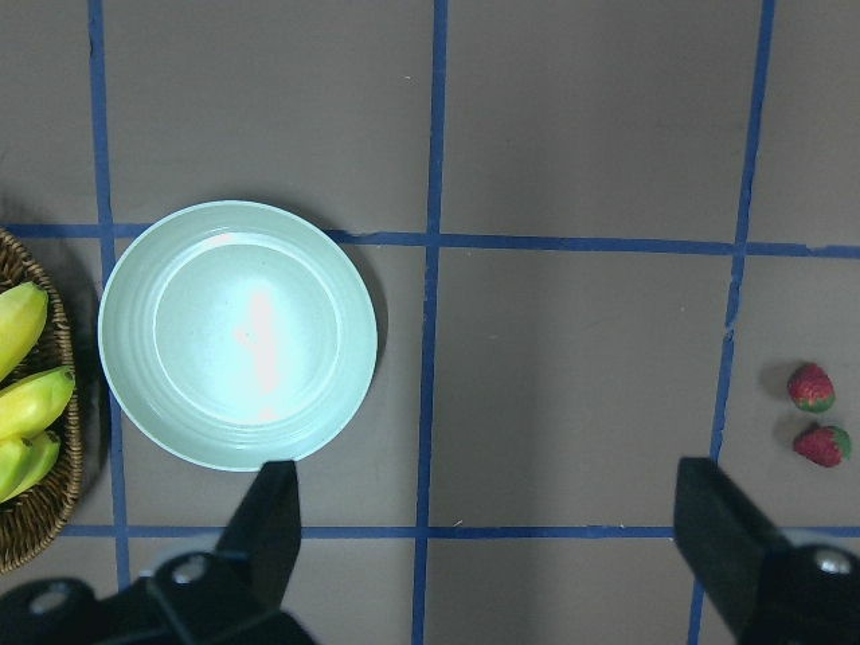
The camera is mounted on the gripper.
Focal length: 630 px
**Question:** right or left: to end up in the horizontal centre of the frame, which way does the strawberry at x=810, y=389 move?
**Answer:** left

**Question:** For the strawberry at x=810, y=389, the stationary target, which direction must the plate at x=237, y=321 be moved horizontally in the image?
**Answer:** right

